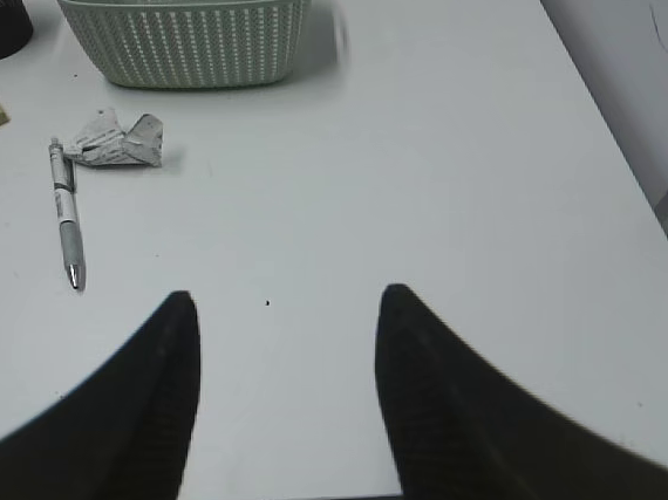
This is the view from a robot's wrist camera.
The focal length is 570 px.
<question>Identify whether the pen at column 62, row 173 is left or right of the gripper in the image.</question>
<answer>left</answer>
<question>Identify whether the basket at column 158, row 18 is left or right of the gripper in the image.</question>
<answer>left</answer>
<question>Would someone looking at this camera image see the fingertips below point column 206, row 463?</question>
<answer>no</answer>
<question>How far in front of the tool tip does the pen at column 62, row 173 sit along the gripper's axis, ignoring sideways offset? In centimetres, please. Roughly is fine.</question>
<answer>~32 centimetres</answer>
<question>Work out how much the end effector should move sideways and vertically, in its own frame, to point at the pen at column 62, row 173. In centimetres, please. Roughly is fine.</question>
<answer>17 centimetres to the left and 8 centimetres down</answer>
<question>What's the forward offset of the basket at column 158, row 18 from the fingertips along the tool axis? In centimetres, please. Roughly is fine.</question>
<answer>~36 centimetres</answer>
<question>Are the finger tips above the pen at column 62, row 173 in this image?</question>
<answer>no</answer>
